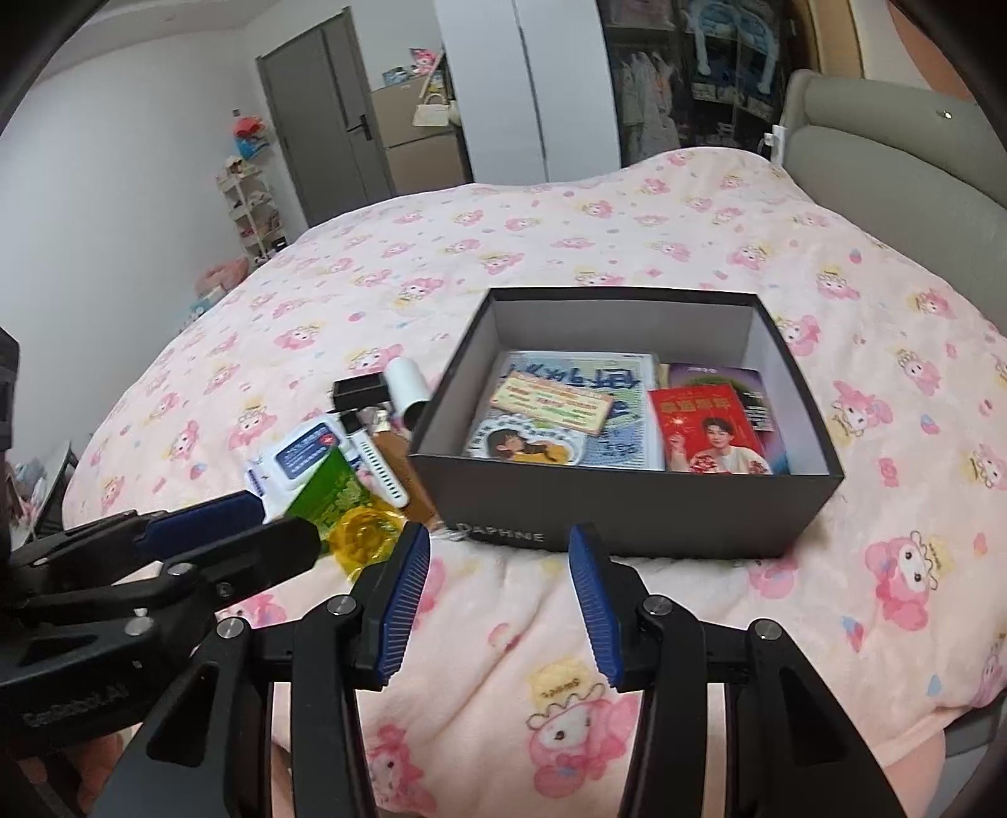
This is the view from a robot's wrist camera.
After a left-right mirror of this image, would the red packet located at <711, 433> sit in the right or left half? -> left
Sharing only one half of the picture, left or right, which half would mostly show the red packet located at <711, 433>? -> right
